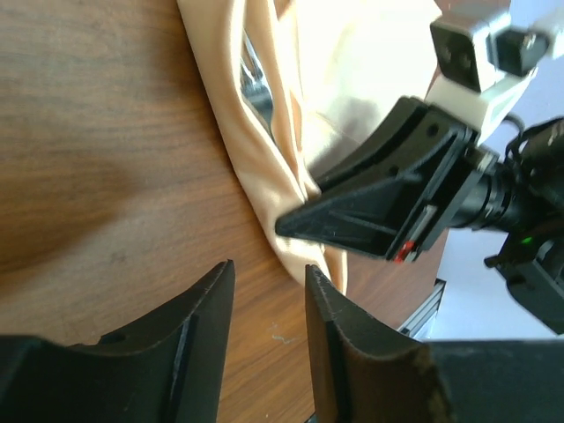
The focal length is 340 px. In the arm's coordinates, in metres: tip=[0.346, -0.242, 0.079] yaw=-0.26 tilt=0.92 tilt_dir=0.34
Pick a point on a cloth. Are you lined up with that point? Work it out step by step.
Cloth: at (339, 59)
Where the gripper would land if lowered vertically: (181, 227)
Gap right in the image ≈ 0.140 m
Gap up in the image ≈ 0.092 m
Image right, in the arm's axes = (cos(yaw), sin(yaw)) = (cos(-0.26), sin(-0.26)) = (0.966, -0.257)
Image up, in the arm's axes = (-sin(yaw), cos(yaw)) = (0.257, 0.966)
Move = gap right * image right + gap up * image up = 0.140 * (0.966, -0.257) + 0.092 * (0.257, 0.966) = (0.159, 0.053) m
Target = tip + move = (0.346, -0.242) + (0.159, 0.053) = (0.505, -0.189) m
Length of the move = sqrt(0.159^2 + 0.053^2) = 0.168 m
Lined up (within 0.02 m)? 0.168 >= 0.02, so no
